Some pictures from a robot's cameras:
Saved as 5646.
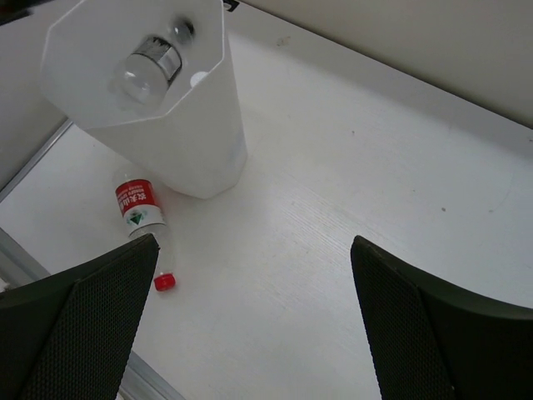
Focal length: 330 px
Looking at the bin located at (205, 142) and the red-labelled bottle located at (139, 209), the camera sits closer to the bin.
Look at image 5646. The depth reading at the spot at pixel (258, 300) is 52.6cm.
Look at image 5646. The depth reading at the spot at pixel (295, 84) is 65.8cm.
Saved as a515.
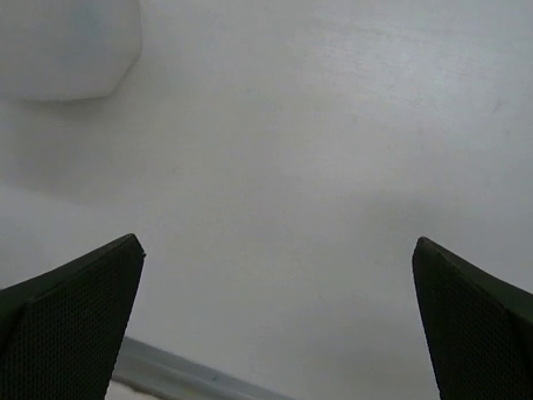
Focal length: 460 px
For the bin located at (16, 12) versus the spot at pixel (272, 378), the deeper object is the spot at pixel (272, 378).
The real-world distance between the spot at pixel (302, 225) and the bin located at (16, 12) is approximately 30.5cm.
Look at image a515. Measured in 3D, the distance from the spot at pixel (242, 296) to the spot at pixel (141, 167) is 18.4cm.
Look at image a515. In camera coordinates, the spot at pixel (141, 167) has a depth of 52.8cm.
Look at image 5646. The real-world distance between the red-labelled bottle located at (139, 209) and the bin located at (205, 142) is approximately 20.3cm.
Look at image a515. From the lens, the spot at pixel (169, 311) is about 52.5cm away.
